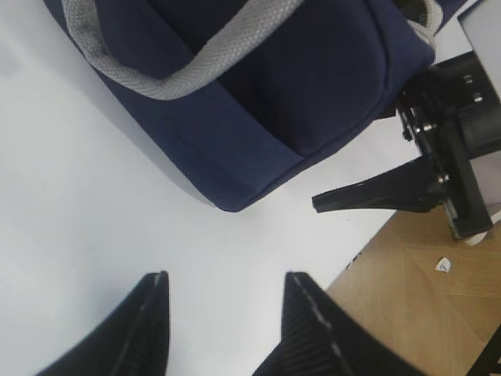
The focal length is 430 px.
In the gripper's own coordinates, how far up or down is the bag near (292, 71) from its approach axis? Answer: up: 2.1in
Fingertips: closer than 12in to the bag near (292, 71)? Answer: yes
